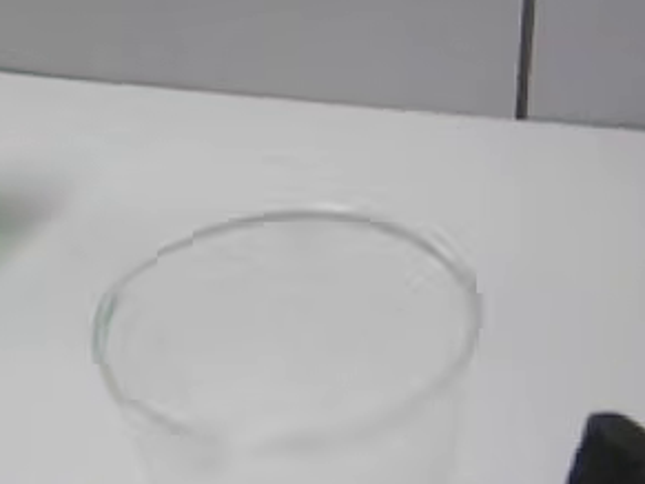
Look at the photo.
For this image, determine the depth of pixel (555, 103).
A) 0.790 m
B) 1.383 m
C) 0.451 m
D) 2.422 m
=> C)
Please report the distance between the lens and pixel (426, 165).
A) 0.216 m
B) 0.108 m
C) 0.431 m
=> C)
In this picture, how far from the camera is pixel (641, 263)?
A) 0.367 m
B) 0.225 m
=> A)
Of pixel (504, 289) and pixel (459, 462), which one is farther from the camera?
A) pixel (459, 462)
B) pixel (504, 289)
=> B)
Which one is more in the foreground, pixel (411, 456) or pixel (304, 92)?
A) pixel (304, 92)
B) pixel (411, 456)
=> B)
